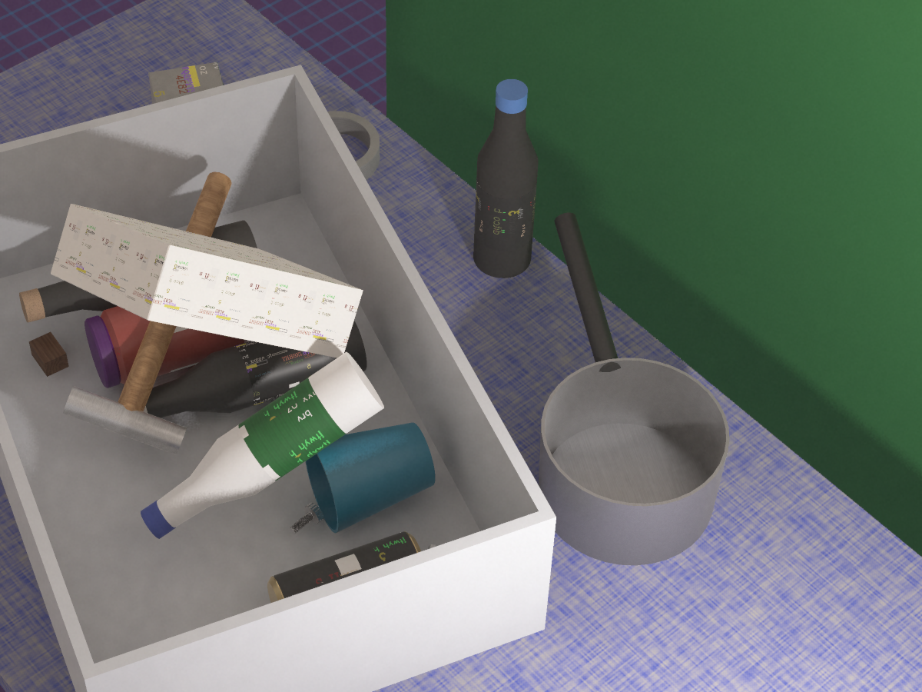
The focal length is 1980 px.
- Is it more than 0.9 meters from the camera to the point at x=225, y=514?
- yes
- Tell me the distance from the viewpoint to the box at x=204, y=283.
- 1.67 meters
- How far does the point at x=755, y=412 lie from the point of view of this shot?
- 2.44 meters
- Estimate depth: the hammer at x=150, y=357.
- 1.85 meters
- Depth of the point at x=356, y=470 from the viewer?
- 1.76 meters
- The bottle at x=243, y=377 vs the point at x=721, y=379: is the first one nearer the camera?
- yes
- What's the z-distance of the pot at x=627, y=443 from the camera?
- 1.89 meters
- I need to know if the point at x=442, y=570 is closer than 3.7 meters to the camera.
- yes
